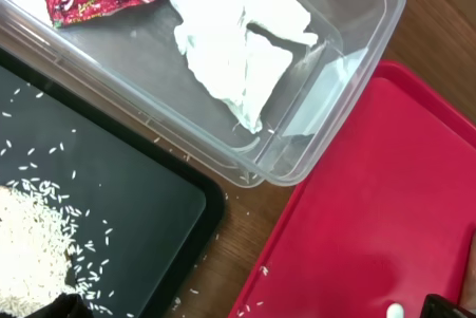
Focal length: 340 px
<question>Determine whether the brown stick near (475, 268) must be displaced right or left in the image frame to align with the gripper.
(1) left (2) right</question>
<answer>1</answer>
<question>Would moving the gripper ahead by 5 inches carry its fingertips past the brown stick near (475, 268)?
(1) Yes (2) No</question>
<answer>2</answer>
